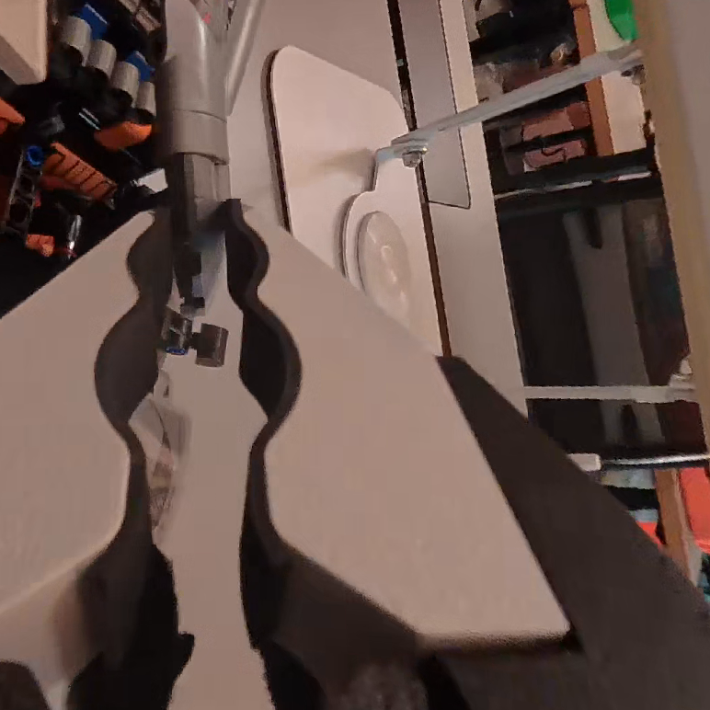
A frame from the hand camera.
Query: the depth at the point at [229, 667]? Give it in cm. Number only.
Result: 27.8
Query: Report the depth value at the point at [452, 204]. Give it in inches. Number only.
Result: 22.1
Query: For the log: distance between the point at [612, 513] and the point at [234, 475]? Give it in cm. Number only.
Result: 22.2
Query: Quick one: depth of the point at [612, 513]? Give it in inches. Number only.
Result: 3.3
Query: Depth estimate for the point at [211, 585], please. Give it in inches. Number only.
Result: 10.7
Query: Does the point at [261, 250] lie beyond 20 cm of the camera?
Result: nope
